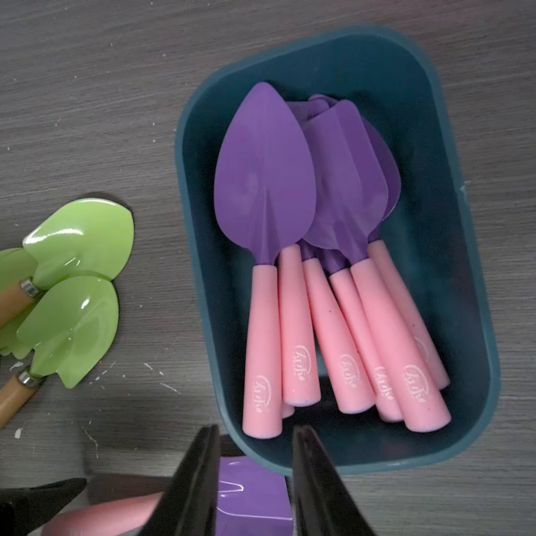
- If the purple shovel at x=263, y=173 tows the pink handle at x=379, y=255 behind it, which way is the pair heading in the image, left or right?
= left
- If a horizontal line swept down the image from its top edge, which would it touch first, the pink handle or the purple shovel?
= the purple shovel
- The arm sets a ruler down so it separates the purple shovel from the pink handle. Which side of the ruler is the purple shovel on in the image, right or left?
= left
- Taking the top-left corner as the origin, which would have the minimum y pixel coordinate, the purple shovel or the pink handle?
= the purple shovel
